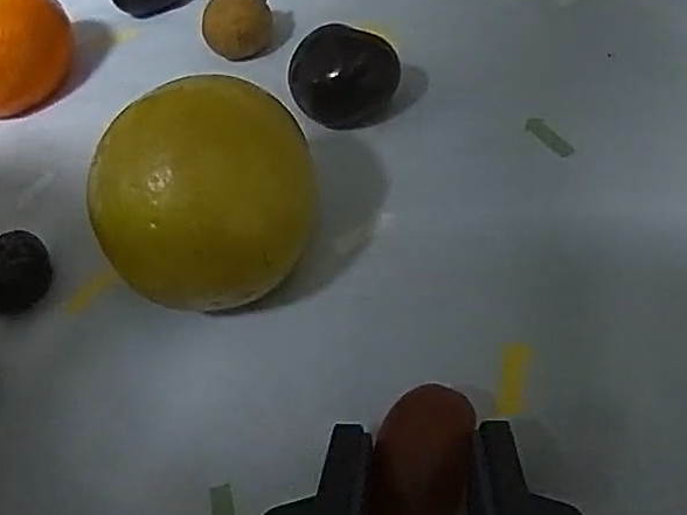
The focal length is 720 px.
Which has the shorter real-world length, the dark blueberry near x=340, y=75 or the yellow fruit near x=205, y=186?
The dark blueberry.
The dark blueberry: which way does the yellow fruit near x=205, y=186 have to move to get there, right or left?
Right.
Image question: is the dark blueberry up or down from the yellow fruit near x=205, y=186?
Up.
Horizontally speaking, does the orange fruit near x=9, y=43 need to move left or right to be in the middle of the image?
Right.
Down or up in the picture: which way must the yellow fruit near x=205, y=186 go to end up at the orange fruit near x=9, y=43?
Up.
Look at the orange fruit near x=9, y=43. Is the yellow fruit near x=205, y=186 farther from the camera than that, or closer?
Closer.
